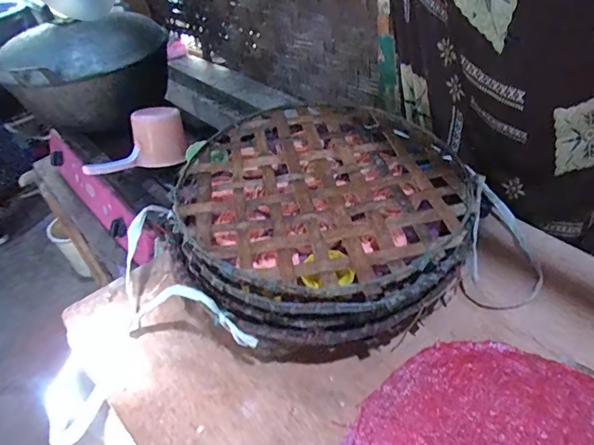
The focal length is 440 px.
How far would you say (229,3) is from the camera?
113.5 centimetres

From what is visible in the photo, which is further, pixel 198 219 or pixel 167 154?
pixel 167 154

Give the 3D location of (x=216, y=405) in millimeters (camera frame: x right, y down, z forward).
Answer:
(-100, 229, 559)

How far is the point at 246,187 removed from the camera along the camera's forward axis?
62.8 centimetres

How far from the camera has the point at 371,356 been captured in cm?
57.6

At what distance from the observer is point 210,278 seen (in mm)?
539

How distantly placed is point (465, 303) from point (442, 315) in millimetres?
38

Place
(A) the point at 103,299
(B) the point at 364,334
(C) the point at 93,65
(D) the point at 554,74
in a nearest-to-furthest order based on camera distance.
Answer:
(B) the point at 364,334, (D) the point at 554,74, (A) the point at 103,299, (C) the point at 93,65

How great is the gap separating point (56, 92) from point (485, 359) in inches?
43.83

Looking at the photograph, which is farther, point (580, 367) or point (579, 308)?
point (579, 308)

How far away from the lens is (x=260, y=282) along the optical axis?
1.614 ft

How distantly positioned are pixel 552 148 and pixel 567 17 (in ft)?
0.585

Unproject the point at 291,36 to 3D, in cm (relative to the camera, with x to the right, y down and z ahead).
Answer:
(-1.2, -45.9, 109.3)

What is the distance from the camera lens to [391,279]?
0.484 meters

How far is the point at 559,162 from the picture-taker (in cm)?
62.4

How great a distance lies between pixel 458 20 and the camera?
63.2 cm

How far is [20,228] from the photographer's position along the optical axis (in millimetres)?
2315

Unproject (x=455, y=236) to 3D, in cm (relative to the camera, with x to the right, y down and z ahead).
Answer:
(18.8, 1.6, 51.4)

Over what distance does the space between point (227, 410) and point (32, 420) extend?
1323 millimetres

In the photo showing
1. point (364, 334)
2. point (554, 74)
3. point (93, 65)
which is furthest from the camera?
point (93, 65)

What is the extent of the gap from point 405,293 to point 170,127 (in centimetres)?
75.4

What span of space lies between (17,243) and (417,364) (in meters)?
2.421
